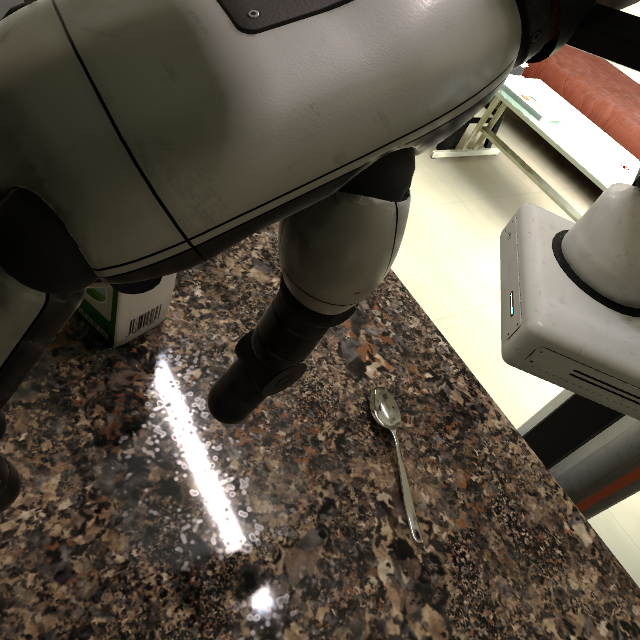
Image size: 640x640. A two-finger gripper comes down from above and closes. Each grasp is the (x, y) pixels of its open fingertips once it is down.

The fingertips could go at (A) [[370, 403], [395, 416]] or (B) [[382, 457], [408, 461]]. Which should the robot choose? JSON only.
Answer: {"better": "B", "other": "too_narrow"}

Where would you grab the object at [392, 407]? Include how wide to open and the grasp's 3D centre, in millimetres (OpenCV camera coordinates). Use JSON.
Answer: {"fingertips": [[376, 446], [405, 449]], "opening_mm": 28, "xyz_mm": [62, 111, 473]}

